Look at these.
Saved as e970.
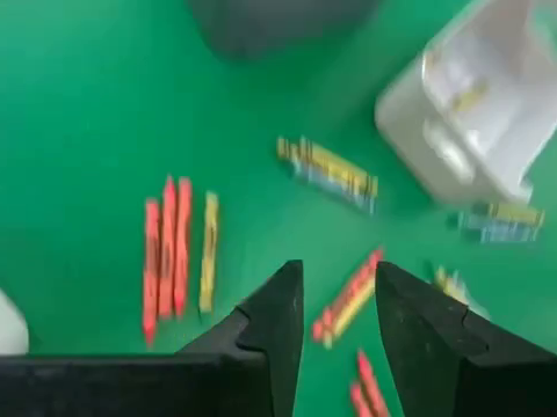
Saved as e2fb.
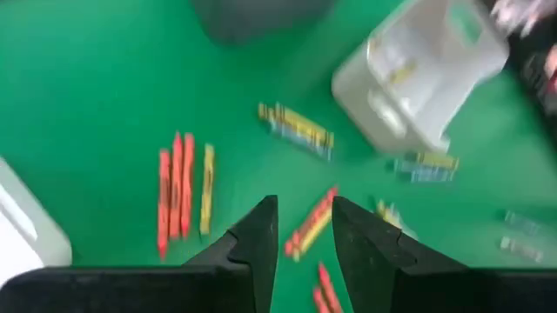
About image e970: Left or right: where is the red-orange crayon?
Left.

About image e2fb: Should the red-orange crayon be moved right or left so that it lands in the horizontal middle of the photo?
Right.

